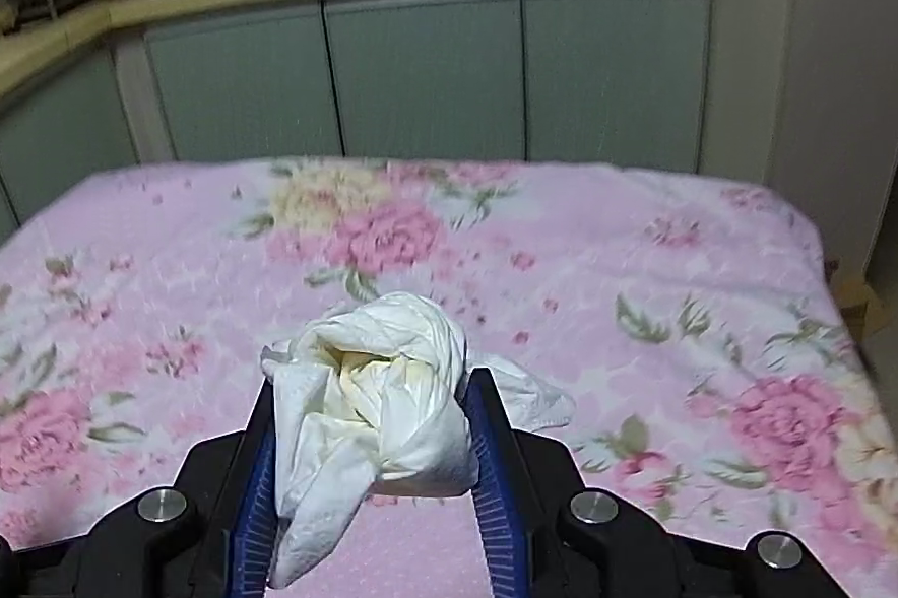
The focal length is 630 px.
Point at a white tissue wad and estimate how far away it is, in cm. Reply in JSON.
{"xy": [364, 389], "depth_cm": 10.5}
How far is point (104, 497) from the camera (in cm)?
27.6
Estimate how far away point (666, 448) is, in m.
0.263
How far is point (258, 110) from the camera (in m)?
1.197
